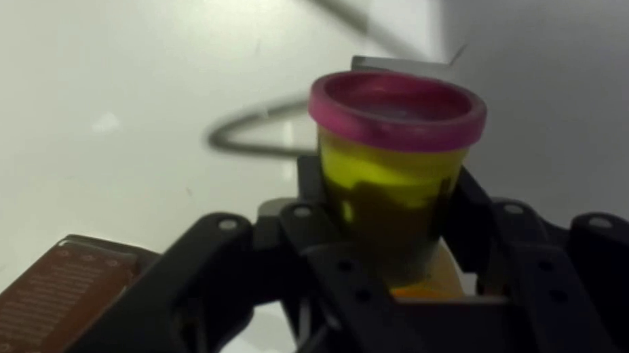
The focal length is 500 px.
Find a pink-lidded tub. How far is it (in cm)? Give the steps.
Pixel: (396, 160)
Opposite edges: (317, 141), (448, 196)
Size in pixels = √((448 - 317)² + (196 - 141)²) = 142 px
Physical size ≈ 3.9 cm
Distance = focal length × physical size / size in pixels = 500 × 3.9 / 142 = 13.7 cm
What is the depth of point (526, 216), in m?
0.124
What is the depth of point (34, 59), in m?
0.208
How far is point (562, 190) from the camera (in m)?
0.192
